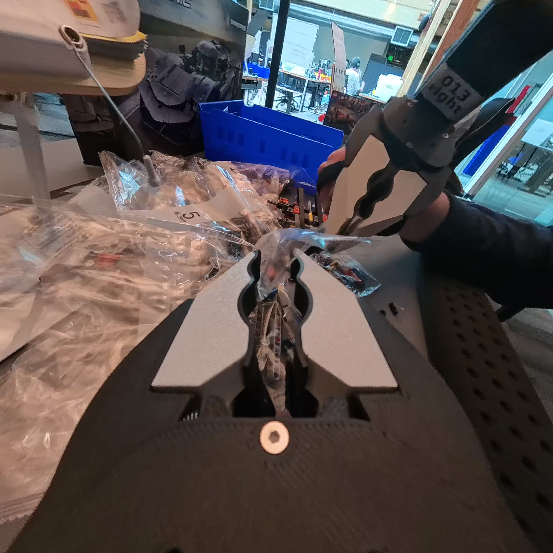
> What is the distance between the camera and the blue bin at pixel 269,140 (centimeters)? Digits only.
45.2
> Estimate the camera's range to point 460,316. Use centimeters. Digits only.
27.8
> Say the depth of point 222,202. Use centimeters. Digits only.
31.9
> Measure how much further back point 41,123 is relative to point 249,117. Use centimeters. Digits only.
145.3
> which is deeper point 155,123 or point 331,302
point 155,123
